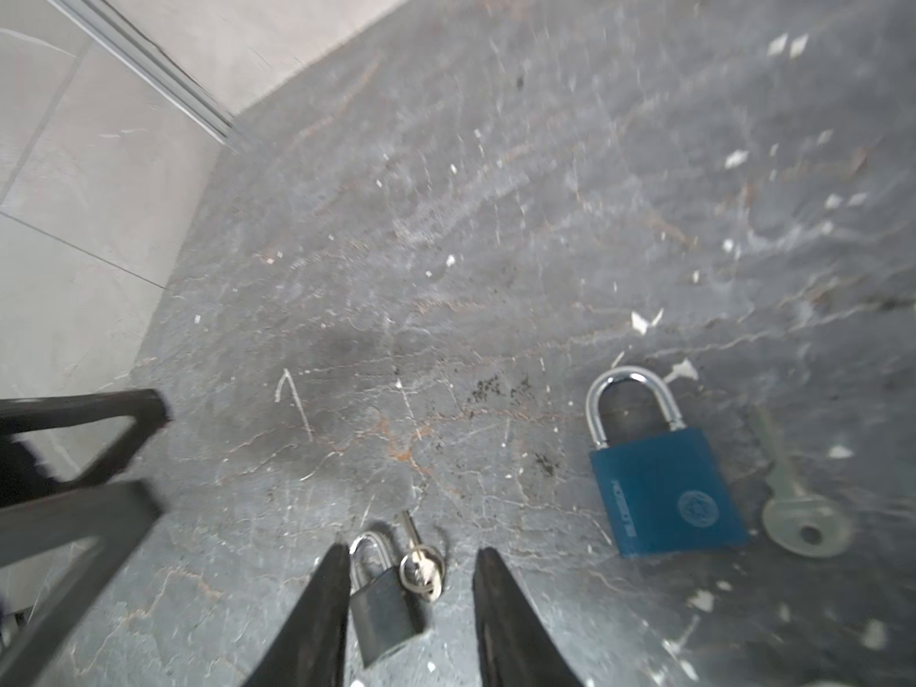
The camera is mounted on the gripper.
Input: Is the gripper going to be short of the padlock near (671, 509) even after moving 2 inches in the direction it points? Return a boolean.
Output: false
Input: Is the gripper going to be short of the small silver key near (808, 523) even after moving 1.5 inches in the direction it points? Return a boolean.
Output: false
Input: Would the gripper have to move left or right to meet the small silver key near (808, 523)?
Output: right
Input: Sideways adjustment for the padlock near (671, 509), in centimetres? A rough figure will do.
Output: right: 9 centimetres
